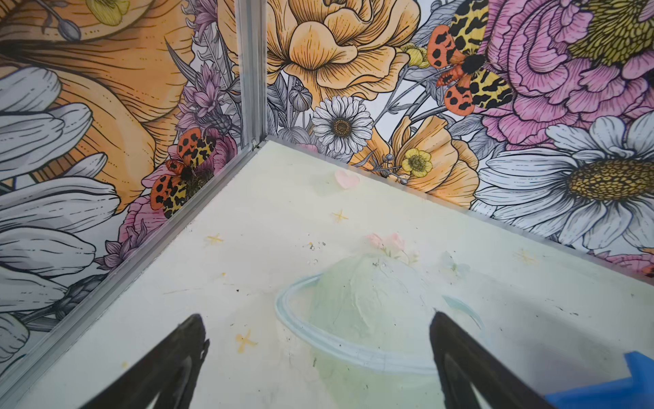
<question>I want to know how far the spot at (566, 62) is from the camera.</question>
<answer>The spot at (566, 62) is at a depth of 12.1 in.</answer>
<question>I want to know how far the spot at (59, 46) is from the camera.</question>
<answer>The spot at (59, 46) is at a depth of 7.8 in.</answer>
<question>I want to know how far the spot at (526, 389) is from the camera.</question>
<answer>The spot at (526, 389) is at a depth of 2.4 in.</answer>
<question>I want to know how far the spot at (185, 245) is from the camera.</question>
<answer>The spot at (185, 245) is at a depth of 12.5 in.</answer>
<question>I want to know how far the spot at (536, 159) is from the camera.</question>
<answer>The spot at (536, 159) is at a depth of 15.2 in.</answer>
